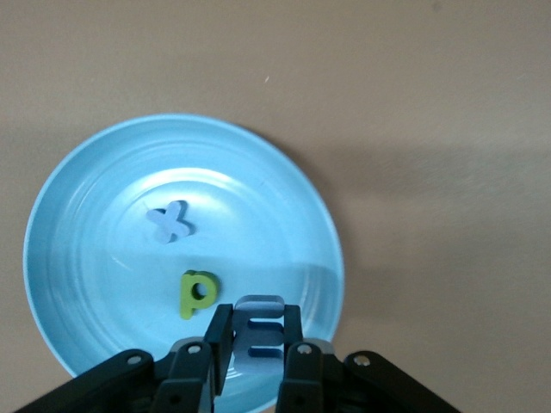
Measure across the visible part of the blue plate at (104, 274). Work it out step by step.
Actual span ≈ 18.7 cm
Edge pixels: (23, 258), (328, 215)
Span in pixels = √((328 - 23)² + (258 - 215)²) = 308 px
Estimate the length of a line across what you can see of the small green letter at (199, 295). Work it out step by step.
Actual span ≈ 2.3 cm
Edge pixels: (181, 294), (216, 296)
Span in pixels = √((216 - 181)² + (296 - 294)²) = 35 px
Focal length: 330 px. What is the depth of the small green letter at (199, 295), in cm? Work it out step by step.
Distance = focal length · actual span / span in pixels = 330 · 2.3 / 35 = 21.7 cm
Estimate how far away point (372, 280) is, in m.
0.222
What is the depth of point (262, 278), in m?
0.218
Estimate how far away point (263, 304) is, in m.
0.148
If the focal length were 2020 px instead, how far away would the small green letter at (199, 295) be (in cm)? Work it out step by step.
Distance = focal length · actual span / span in pixels = 2020 · 2.3 / 35 = 132.7 cm
